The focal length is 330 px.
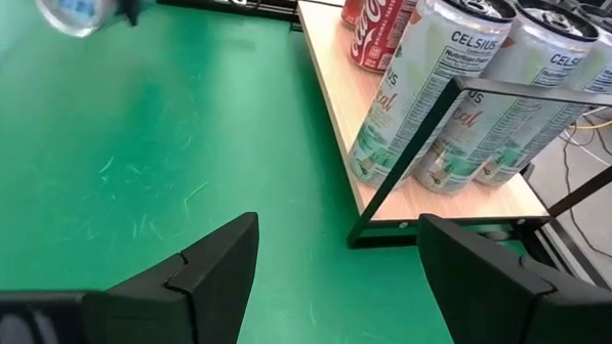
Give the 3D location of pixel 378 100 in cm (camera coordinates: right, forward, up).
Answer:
(5.4, 24.6, 5.3)

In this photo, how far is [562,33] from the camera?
19.4 centimetres

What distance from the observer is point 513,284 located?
64 millimetres

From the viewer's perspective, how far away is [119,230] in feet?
0.868

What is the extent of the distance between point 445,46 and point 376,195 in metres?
0.112

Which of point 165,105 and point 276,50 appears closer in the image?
point 165,105

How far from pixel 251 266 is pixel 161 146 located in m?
0.271

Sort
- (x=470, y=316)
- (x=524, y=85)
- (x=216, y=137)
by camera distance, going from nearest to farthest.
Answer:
(x=470, y=316) → (x=524, y=85) → (x=216, y=137)

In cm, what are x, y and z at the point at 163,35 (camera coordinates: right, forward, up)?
(-19.8, 46.0, 19.0)

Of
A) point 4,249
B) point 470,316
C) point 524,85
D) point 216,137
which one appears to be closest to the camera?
point 470,316

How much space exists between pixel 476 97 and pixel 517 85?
5.3 cm

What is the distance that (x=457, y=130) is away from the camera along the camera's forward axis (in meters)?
0.256

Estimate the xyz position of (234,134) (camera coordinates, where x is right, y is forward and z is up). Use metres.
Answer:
(-0.079, 0.365, 0.041)

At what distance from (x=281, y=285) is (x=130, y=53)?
0.347 m

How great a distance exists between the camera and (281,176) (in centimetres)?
34.1

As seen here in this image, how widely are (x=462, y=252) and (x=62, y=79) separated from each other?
432 millimetres

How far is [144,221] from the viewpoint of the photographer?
27.4 centimetres

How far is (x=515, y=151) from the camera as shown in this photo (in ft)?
0.964

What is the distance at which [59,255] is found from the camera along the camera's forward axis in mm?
242

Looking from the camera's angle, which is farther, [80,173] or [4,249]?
[80,173]

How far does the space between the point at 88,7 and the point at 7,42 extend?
0.215m

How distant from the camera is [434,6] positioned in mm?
189

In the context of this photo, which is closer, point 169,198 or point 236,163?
point 169,198
